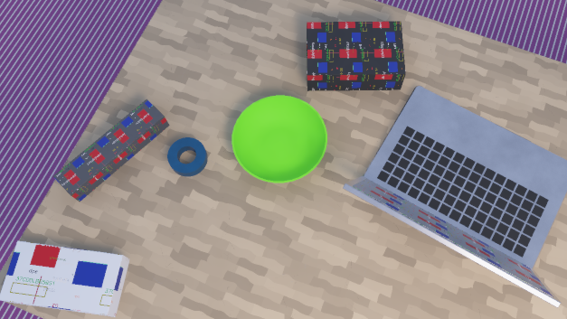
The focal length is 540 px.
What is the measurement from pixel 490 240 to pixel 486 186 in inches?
3.61

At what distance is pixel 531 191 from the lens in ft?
2.876

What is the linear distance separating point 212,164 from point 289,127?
0.146 metres

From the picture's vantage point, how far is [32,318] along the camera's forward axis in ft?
5.232

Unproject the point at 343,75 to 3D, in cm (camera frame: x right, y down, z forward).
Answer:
(10.3, -14.4, 92.2)

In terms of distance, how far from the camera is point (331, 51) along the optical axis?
3.074 feet

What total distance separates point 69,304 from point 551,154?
2.661 feet

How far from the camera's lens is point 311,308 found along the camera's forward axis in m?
0.838

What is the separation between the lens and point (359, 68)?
92.3 cm

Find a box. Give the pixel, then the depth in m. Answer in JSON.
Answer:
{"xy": [65, 278], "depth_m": 0.836}

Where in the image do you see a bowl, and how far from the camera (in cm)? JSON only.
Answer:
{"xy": [279, 139], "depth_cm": 93.9}

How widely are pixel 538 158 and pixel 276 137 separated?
45.0cm

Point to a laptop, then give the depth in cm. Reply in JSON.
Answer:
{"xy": [469, 186], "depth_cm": 88.4}

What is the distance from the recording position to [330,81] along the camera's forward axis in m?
0.943

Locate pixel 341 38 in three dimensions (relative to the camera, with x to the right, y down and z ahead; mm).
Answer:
(102, -212, 946)

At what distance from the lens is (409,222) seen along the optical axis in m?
0.697

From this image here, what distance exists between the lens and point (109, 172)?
36.32 inches
